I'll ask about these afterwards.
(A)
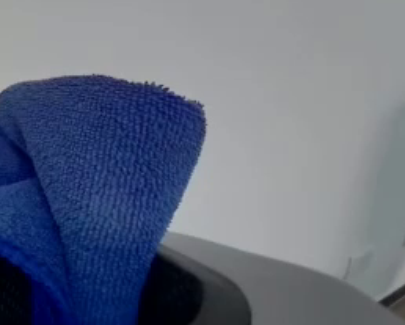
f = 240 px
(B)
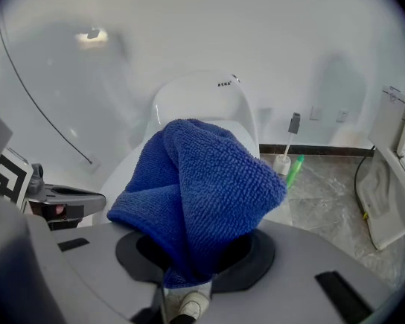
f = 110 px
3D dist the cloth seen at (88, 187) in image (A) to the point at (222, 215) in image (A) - 45.7 cm
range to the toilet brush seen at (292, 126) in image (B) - 48.9 cm
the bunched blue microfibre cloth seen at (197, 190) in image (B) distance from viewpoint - 8.0 cm
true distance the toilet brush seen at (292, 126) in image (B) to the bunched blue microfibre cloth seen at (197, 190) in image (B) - 66.4 cm
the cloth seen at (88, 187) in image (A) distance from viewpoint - 7.0 cm
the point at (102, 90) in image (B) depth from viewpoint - 48.1 cm
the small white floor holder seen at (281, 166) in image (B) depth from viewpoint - 65.4 cm
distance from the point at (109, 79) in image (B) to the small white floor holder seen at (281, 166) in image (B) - 128.3 cm
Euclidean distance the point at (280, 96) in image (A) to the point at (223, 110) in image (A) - 11.1 cm
